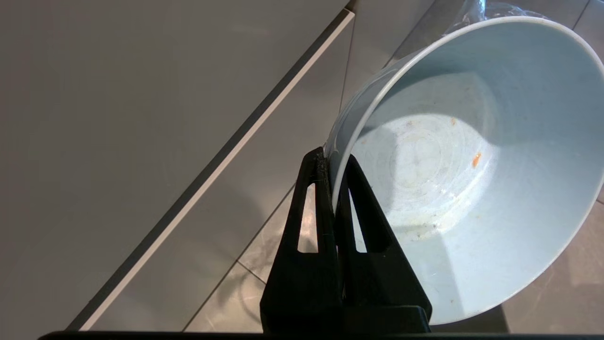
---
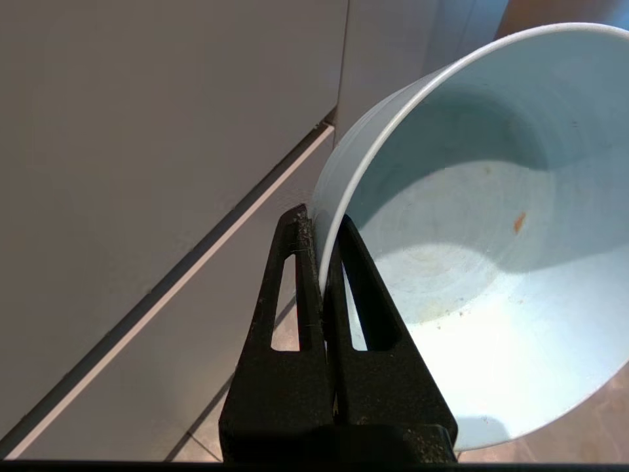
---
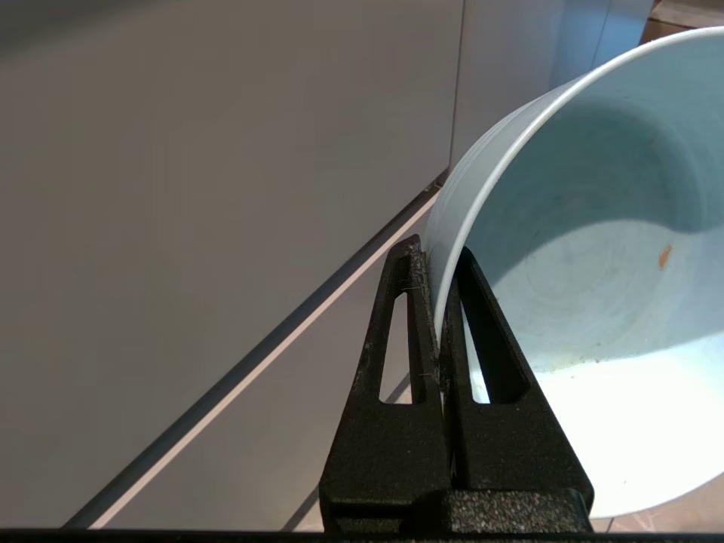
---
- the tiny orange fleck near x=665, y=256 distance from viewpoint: 21.5 centimetres
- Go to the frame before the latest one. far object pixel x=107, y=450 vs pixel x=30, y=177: pixel x=107, y=450
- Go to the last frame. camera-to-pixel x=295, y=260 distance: 39.2 centimetres
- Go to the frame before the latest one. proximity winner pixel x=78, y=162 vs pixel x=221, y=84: pixel x=78, y=162
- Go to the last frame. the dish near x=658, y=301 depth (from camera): 21.9 centimetres
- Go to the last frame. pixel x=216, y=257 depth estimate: 32.4 centimetres
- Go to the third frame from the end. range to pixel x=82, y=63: 14.4 centimetres
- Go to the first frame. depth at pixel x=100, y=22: 14.0 centimetres
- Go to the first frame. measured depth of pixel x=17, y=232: 16.7 centimetres
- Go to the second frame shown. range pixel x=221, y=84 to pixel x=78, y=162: 13.4 centimetres
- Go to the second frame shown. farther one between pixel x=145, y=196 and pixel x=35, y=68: pixel x=145, y=196
